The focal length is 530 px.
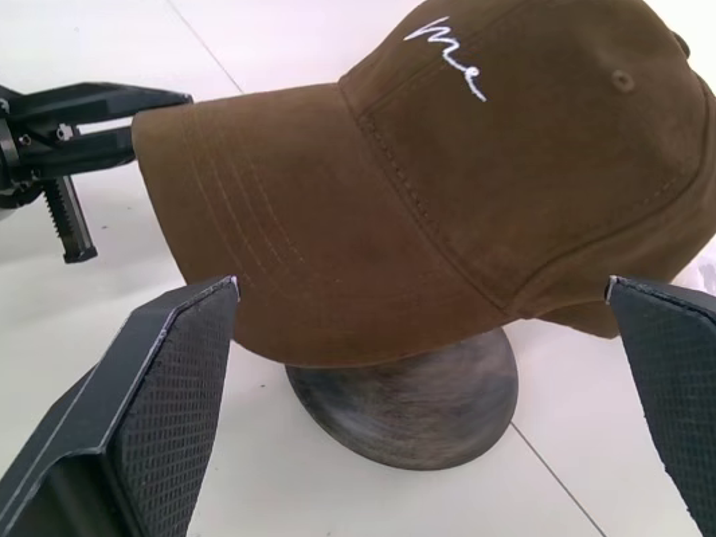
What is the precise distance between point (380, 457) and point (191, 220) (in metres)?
0.176

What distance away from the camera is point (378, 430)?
0.302m

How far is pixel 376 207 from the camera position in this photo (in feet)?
0.670

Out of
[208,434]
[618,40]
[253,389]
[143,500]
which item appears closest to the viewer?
[143,500]

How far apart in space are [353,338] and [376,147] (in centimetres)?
7.5

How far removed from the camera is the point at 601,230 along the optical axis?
0.191m

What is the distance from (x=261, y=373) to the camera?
0.314 m

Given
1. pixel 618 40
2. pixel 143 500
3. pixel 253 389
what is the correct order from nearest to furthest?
1. pixel 143 500
2. pixel 618 40
3. pixel 253 389

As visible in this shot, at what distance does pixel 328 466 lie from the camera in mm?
288

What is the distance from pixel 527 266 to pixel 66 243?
205 mm

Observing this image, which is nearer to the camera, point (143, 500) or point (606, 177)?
point (143, 500)

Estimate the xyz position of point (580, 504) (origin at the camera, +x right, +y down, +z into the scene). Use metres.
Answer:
(0.132, 0.140, 0.315)

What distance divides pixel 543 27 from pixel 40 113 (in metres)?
0.196

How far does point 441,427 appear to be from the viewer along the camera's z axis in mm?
312

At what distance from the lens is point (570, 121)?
186mm

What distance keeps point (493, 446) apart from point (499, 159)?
0.201 m

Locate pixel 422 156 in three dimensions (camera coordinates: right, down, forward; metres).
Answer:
(0.024, -0.043, 0.201)

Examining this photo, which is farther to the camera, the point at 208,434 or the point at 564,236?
the point at 564,236

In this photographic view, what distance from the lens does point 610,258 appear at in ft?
0.630

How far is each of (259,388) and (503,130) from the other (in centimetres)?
19.9

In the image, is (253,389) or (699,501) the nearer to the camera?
(699,501)

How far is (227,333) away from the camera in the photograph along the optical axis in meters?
0.098

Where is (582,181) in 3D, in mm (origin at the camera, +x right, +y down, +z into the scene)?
(80, -31, 189)
